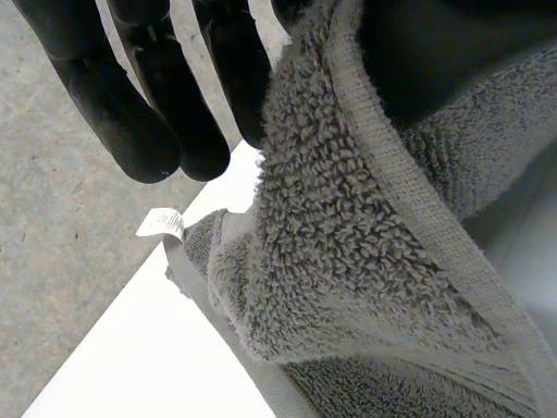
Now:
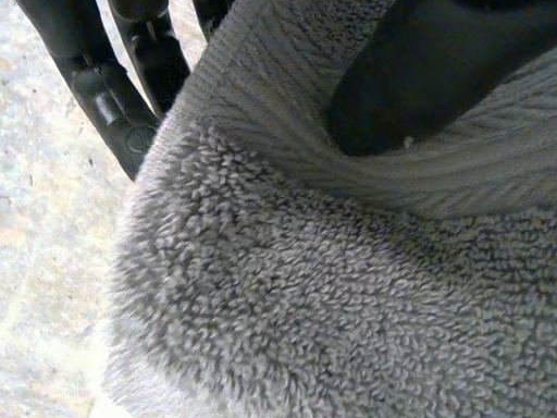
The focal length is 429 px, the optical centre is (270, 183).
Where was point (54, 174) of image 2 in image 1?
[44, 238]
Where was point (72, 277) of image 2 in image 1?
[24, 326]
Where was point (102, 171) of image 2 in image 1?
[83, 246]
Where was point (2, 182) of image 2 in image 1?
[0, 233]
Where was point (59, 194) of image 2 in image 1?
[41, 254]
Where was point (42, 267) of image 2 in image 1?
[3, 311]
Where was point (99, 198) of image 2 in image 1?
[72, 267]
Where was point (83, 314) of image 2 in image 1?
[20, 360]
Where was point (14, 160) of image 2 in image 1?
[17, 218]
